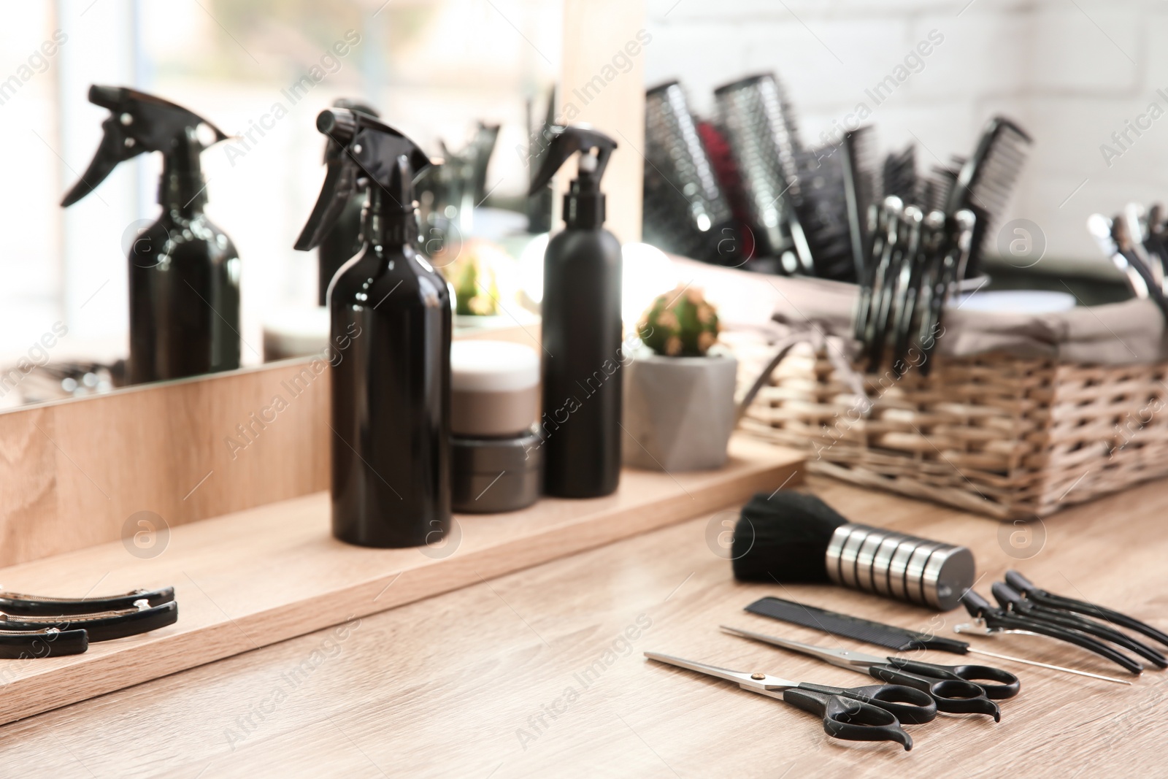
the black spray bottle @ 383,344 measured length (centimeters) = 21.7
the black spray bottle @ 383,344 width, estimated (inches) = 2.3
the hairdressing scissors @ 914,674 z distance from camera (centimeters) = 80.2
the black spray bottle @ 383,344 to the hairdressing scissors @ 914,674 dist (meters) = 0.305
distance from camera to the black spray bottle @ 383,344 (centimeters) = 88.4
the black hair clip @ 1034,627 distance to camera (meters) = 0.849
